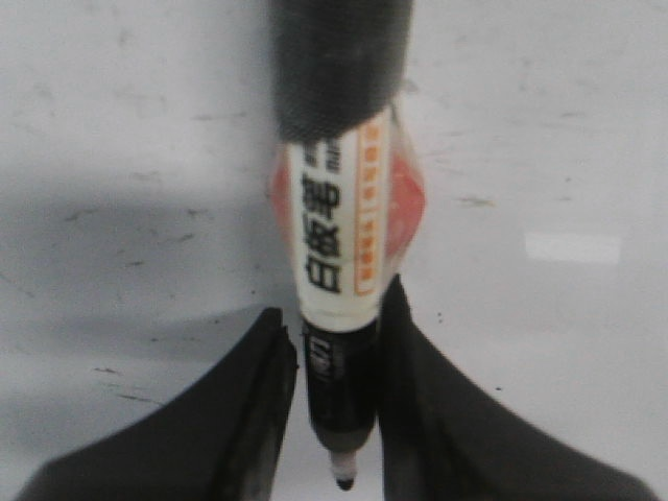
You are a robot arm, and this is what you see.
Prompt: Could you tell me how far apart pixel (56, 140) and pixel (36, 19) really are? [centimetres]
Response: About 2.4 centimeters, straight-line.

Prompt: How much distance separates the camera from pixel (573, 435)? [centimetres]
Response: 15.7 centimeters, roughly.

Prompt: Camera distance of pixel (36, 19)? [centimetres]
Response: 9.2 centimeters or so.

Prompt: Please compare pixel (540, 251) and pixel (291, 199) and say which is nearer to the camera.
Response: Pixel (291, 199), I think.

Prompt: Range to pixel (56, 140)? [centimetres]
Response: That's 10.7 centimeters.

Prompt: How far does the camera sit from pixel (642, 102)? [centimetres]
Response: Approximately 9.6 centimeters.

